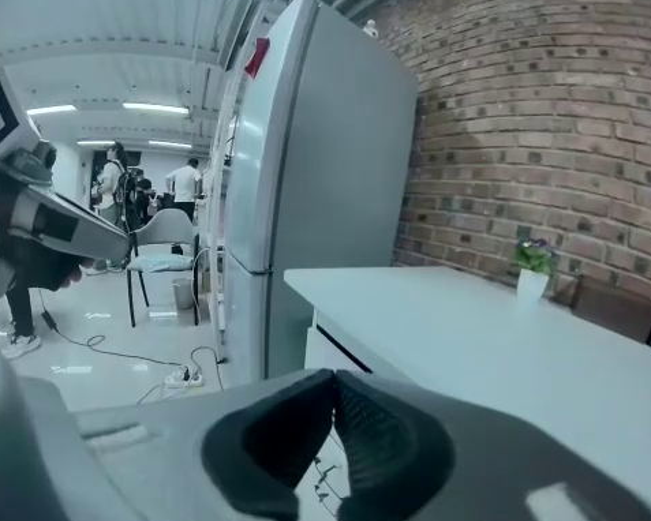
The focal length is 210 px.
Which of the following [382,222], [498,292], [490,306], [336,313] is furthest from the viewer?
[382,222]

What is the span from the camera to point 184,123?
3571 millimetres

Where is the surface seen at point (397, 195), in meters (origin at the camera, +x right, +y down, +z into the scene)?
(0.275, -0.250, 0.747)

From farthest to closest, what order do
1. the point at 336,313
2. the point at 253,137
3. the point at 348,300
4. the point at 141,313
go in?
the point at 141,313
the point at 253,137
the point at 348,300
the point at 336,313

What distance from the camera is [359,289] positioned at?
319 mm

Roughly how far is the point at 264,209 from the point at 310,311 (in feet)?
1.111

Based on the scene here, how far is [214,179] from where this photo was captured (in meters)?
0.863

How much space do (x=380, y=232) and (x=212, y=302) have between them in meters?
0.890

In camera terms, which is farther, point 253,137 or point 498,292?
point 253,137

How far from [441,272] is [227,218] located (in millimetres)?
798

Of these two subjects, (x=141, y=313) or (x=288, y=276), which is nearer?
(x=288, y=276)

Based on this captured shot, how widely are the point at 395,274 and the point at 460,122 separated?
668 millimetres

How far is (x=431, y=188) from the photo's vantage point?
72.7 centimetres

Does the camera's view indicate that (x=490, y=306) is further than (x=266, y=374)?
No

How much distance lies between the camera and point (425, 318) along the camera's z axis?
9.58 inches

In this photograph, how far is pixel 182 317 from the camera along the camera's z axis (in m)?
1.441

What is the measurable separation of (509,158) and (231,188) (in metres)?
0.970

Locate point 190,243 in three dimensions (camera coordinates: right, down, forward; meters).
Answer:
(-1.094, -0.144, 1.514)

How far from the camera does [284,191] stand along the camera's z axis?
0.488m

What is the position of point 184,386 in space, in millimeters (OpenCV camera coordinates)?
(-697, 613, 808)

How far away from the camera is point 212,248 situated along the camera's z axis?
36.24 inches

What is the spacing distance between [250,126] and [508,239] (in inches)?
33.60

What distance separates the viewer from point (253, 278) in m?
0.490
